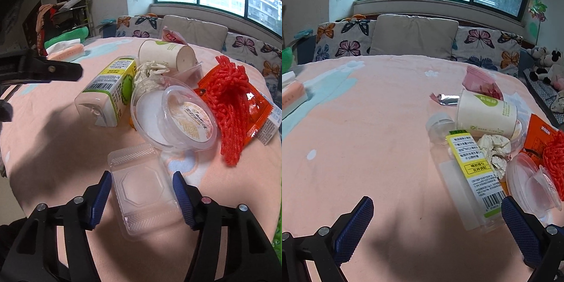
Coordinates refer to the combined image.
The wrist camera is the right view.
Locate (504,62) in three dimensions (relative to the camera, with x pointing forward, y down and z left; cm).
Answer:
(98.2, -60.5, -59.4)

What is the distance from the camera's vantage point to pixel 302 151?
8.23 inches

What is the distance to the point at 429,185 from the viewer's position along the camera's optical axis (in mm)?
193

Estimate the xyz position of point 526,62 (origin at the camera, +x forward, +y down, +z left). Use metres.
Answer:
(1.055, -0.712, -0.877)

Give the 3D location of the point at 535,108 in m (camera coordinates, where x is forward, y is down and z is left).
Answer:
(0.370, -0.101, -0.320)

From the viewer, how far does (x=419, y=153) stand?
22.5 centimetres

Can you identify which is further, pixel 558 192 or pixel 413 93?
pixel 413 93

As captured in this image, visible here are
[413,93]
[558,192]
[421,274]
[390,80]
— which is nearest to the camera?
[421,274]

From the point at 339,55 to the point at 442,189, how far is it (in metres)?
1.201

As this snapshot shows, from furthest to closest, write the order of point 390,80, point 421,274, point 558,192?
point 390,80, point 558,192, point 421,274

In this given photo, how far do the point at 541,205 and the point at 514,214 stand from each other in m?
0.126

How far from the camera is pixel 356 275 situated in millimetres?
110

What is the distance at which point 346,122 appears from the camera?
0.851ft

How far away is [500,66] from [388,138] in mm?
1128

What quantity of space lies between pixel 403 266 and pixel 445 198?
94 millimetres

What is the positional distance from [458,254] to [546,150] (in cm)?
18.4

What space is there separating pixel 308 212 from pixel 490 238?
226 mm

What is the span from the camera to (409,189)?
18.6 cm

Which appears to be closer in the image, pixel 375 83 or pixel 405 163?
pixel 405 163

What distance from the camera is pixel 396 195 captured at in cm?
18.0

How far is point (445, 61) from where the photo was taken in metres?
0.487

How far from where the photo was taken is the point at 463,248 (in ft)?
0.459

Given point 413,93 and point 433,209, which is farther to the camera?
point 413,93
